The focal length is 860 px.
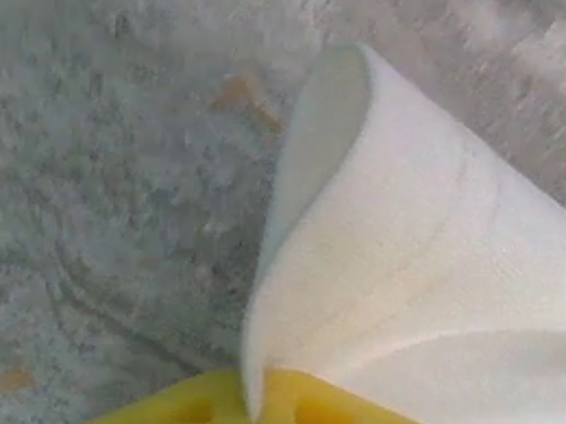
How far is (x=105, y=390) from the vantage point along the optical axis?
15.3 cm

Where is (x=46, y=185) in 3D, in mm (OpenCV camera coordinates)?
(-40, -4, 144)

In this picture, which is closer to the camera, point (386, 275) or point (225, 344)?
point (386, 275)

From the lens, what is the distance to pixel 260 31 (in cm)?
14.7

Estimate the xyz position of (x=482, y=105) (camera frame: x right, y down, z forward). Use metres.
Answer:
(0.037, -0.020, 0.158)

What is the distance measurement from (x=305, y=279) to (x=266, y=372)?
0.89 inches

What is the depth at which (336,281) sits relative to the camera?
115 mm

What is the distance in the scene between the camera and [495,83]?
15.8 centimetres

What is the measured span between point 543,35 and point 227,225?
6.8 cm

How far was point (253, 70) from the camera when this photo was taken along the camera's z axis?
5.82 inches

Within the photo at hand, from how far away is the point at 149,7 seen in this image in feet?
0.465

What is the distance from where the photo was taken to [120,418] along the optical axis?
8.1cm

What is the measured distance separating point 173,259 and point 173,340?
0.014 m

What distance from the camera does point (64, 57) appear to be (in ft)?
0.460

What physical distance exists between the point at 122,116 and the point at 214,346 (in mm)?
44

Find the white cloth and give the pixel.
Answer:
(490, 277)
